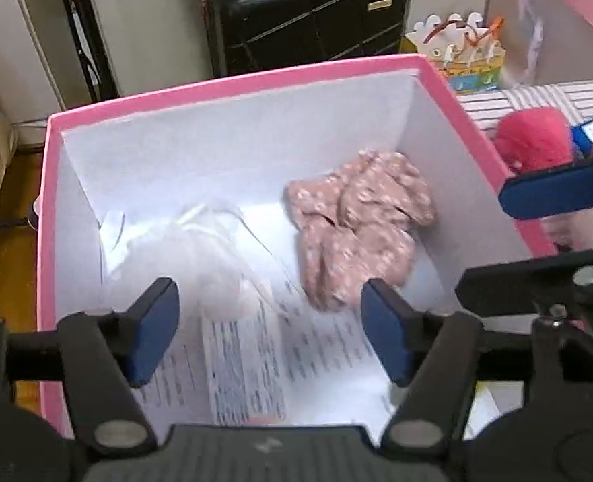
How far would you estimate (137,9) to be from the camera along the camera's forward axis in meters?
0.89

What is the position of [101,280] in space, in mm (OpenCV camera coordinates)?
(-112, 25, 275)

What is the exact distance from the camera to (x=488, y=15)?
1.17 m

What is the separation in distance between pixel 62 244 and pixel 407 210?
0.18 metres

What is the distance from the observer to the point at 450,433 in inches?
2.60

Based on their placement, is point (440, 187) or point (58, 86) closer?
point (440, 187)

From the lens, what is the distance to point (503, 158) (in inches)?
14.11

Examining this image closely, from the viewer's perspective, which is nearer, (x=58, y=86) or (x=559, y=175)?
(x=559, y=175)

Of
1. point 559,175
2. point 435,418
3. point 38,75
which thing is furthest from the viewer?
point 38,75

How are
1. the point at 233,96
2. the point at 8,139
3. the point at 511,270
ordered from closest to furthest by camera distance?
the point at 511,270, the point at 233,96, the point at 8,139

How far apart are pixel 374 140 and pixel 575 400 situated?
0.26 metres

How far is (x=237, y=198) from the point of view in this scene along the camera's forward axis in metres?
0.32

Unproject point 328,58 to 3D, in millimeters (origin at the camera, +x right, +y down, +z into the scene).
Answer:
(59, -324, 859)

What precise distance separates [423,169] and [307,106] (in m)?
0.08

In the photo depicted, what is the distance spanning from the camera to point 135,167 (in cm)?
27.2

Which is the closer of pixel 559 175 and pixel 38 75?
pixel 559 175

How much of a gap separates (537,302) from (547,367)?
0.192 ft

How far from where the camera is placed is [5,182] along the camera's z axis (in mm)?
1142

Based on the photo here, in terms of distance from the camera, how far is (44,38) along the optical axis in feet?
3.27

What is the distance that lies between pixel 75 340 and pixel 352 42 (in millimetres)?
859

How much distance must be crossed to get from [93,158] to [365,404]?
0.20 meters

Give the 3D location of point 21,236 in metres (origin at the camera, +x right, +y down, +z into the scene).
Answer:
(-0.663, 0.006, 1.092)

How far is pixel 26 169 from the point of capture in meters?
1.17
